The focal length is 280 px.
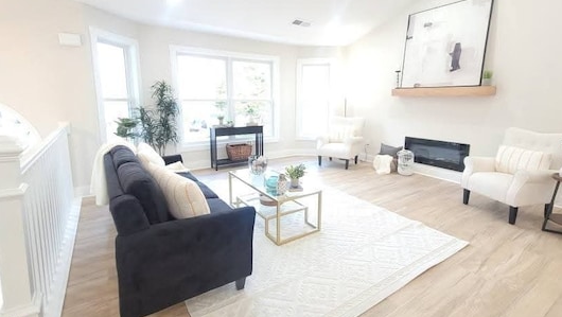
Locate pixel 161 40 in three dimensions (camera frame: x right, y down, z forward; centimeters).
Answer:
(-196, -197, 480)

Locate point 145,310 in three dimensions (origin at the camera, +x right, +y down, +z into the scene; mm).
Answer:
(-752, 852, 1687)

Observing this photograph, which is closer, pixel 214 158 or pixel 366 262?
pixel 366 262

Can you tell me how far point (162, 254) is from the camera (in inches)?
65.3

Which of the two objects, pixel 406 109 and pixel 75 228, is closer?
pixel 75 228

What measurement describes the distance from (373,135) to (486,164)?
253 cm

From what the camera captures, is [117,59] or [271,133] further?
[271,133]

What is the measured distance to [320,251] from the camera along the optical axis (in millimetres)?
2488

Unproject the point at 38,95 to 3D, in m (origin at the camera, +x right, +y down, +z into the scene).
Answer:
(-2.80, -0.74, 3.50)

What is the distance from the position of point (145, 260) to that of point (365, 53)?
5.42m

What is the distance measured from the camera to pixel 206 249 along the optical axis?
1793 mm

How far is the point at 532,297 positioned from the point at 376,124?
4.10 m

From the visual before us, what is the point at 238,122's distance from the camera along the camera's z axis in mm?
5866

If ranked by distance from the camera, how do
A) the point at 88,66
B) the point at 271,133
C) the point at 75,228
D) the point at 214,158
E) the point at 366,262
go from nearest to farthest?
the point at 366,262 < the point at 75,228 < the point at 88,66 < the point at 214,158 < the point at 271,133

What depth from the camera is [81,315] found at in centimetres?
189

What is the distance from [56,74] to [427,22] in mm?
5253

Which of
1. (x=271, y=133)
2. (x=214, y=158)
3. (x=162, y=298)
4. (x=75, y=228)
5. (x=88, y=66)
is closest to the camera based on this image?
(x=162, y=298)

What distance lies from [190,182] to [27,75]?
297 centimetres

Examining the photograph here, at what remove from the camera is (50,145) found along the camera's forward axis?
7.77 ft

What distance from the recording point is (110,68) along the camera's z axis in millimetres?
4314

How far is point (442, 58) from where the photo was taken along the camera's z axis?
416cm

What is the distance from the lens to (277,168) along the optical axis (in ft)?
17.4

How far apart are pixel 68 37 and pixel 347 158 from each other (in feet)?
14.1
